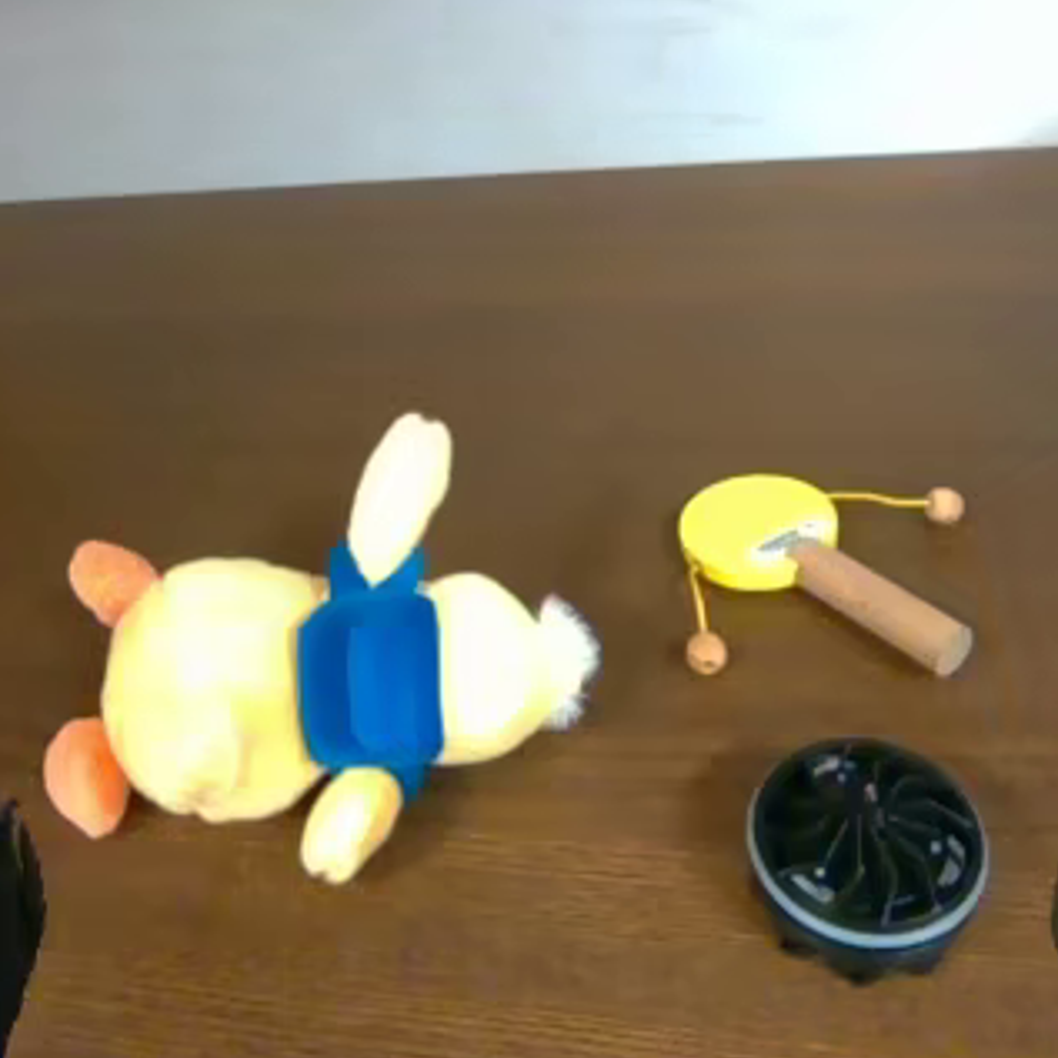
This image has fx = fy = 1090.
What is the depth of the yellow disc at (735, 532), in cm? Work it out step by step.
Actual size: about 4.9 cm
Opposite edges: (679, 532), (836, 532)
Size in the image = 836 - 679 = 157 px
Depth = focal length * actual size / size in the image = 1090 * 4.9 / 157 = 34.0 cm
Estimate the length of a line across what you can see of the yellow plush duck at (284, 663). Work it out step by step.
Actual size: about 11.8 cm
Opposite edges: (67, 816), (422, 567)
Size in the image = sqrt((422 - 67)^2 + (816 - 567)^2) = 434 px
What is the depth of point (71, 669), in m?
0.347
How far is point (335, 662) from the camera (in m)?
0.262
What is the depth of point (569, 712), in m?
0.294
